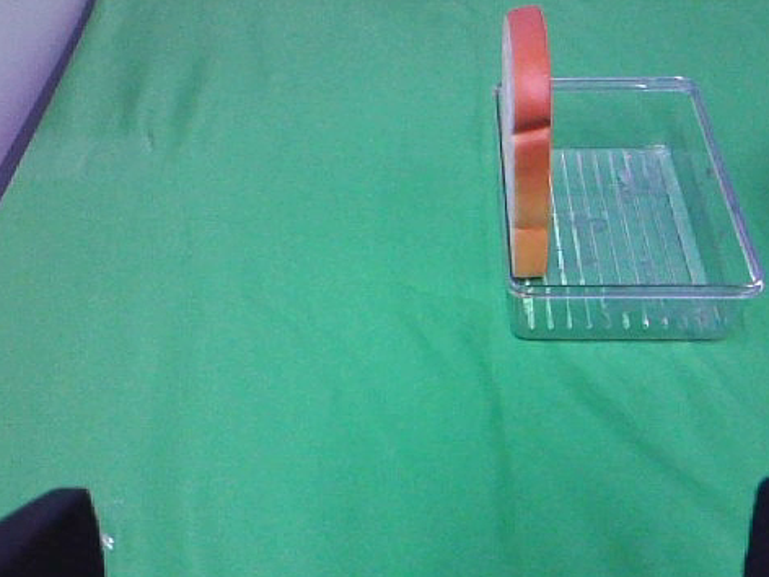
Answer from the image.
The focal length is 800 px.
Query: sideways offset the bread tray near (641, 217) vs gripper
Result: right by 0.148 meters
Query: How far does the bread tray near (641, 217) lie from the point of view of this shot?
Result: around 0.525 meters
